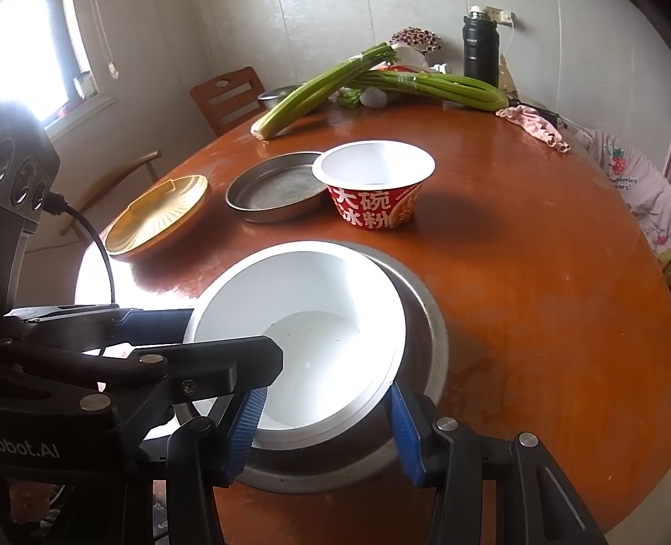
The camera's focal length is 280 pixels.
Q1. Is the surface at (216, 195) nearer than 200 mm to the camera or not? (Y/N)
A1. N

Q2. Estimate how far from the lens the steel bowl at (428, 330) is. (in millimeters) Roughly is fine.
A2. 128 mm

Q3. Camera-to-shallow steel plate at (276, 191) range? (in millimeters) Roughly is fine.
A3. 325 mm

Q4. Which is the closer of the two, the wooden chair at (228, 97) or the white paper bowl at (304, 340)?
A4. the white paper bowl

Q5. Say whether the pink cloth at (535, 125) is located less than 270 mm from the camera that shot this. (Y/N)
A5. N

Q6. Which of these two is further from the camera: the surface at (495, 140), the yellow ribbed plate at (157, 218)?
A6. the surface at (495, 140)

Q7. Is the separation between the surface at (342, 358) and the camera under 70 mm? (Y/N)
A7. N

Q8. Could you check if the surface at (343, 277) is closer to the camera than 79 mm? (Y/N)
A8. N

